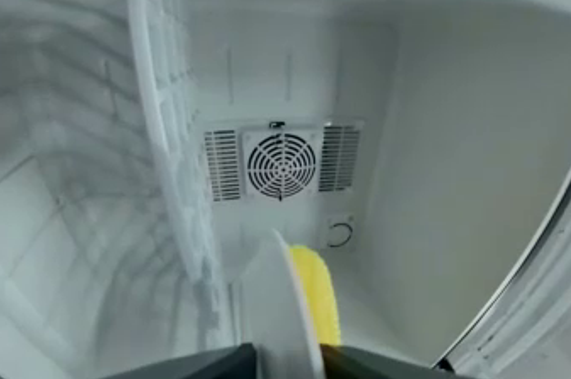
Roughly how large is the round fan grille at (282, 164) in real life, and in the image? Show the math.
Actual size: about 7.7 cm
Opposite edges: (258, 189), (305, 142)
Size in pixels = sqrt((305 - 258)^2 + (189 - 142)^2) = 66 px
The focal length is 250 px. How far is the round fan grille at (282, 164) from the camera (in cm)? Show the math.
Distance from the camera = focal length * actual size / size in pixels = 250 * 7.7 / 66 = 29.2 cm
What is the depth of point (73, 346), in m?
0.204
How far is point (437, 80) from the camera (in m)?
0.202
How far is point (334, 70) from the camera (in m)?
0.242
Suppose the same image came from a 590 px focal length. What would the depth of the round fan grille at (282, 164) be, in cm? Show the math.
Distance from the camera = focal length * actual size / size in pixels = 590 * 7.7 / 66 = 68.8 cm
